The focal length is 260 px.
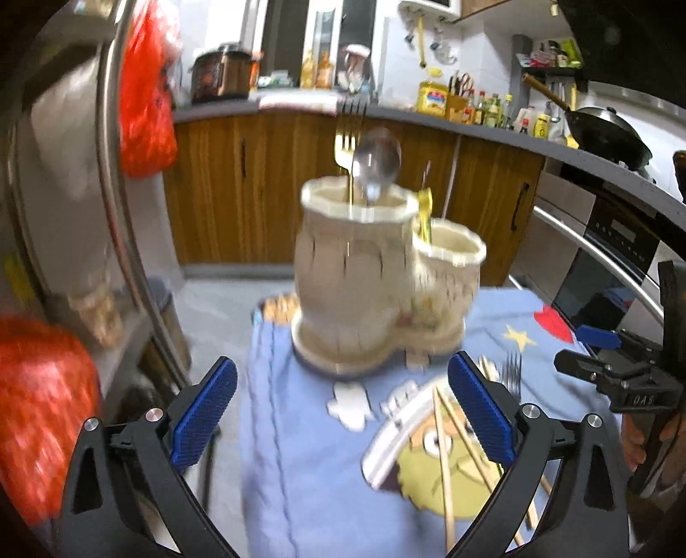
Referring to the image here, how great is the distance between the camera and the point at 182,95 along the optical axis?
78.3cm

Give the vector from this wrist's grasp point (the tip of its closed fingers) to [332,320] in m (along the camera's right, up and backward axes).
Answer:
(-0.008, 0.008, -0.062)

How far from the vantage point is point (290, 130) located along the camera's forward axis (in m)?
0.830

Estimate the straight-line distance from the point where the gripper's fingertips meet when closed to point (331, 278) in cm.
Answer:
5.8

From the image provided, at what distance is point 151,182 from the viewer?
29.89 inches

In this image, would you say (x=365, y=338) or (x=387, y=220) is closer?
(x=387, y=220)

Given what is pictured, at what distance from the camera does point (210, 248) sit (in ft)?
3.497

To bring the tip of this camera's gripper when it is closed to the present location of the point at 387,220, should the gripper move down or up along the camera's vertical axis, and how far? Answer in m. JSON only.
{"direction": "up", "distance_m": 0.073}

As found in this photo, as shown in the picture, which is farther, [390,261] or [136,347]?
[136,347]

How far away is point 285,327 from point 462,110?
4.660 feet

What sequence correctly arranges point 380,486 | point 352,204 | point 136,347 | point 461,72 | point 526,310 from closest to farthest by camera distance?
1. point 380,486
2. point 352,204
3. point 136,347
4. point 526,310
5. point 461,72

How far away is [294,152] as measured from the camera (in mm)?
881

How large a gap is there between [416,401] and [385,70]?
160.6 centimetres

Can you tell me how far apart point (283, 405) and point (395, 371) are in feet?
0.364

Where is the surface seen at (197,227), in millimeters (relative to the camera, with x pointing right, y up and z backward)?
(-629, 241, -995)

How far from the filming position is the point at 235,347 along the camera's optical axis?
872 millimetres

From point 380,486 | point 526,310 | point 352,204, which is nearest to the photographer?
point 380,486

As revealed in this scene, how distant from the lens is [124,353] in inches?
10.29

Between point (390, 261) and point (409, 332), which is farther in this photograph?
point (409, 332)

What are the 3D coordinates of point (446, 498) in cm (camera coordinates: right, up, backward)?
(7.7, -16.0, -13.7)

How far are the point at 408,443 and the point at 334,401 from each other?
0.240ft

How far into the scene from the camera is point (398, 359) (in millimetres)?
257

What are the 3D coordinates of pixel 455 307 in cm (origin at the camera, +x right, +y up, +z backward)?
(9.6, -2.1, -21.4)

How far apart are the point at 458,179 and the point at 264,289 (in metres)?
0.965

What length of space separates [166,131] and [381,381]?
2.919ft

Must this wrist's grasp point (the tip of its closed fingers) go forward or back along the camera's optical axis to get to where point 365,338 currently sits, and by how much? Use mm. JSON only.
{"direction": "forward", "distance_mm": 72}

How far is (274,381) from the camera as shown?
0.704ft
